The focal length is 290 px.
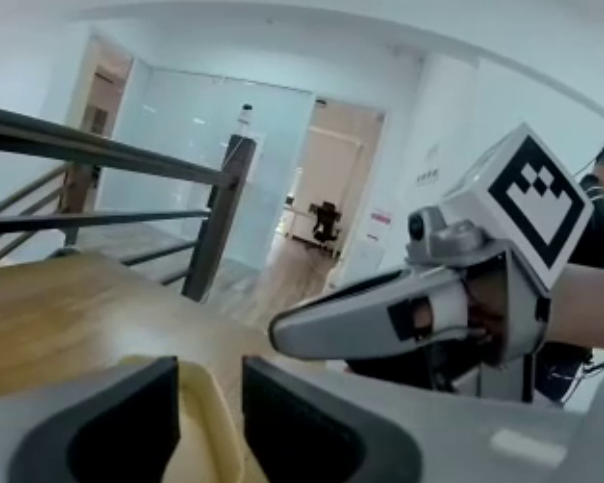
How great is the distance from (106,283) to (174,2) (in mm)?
2067

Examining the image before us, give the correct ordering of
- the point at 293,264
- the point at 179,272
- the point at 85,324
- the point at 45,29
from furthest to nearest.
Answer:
the point at 293,264, the point at 45,29, the point at 179,272, the point at 85,324

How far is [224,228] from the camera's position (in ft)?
5.578

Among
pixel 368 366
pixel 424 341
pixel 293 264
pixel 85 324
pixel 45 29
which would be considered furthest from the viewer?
pixel 293 264

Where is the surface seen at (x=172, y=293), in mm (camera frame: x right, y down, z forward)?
(-267, 115, 567)

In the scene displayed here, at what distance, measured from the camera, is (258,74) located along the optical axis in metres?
3.009

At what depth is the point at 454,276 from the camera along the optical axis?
6.00 inches

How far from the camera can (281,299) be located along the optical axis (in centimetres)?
298.4

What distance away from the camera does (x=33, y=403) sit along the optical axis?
0.168 ft

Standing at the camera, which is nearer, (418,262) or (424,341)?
(424,341)

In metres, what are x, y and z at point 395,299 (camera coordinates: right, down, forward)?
(0.047, 0.028, 0.150)

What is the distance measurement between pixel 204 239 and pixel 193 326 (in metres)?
1.103

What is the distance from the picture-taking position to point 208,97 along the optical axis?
123.06 inches

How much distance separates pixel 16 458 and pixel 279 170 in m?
3.408

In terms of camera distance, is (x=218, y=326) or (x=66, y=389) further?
(x=218, y=326)

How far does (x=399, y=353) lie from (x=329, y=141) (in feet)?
18.244

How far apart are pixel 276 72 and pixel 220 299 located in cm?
252.6

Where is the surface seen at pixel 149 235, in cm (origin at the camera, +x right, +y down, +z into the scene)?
(-176.7, -4.8, 307.7)

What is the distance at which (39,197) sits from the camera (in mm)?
1568

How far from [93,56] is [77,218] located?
125.38 inches

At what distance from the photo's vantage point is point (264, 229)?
11.337 feet

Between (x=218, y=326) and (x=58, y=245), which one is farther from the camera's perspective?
(x=58, y=245)

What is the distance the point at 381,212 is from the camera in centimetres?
285.1
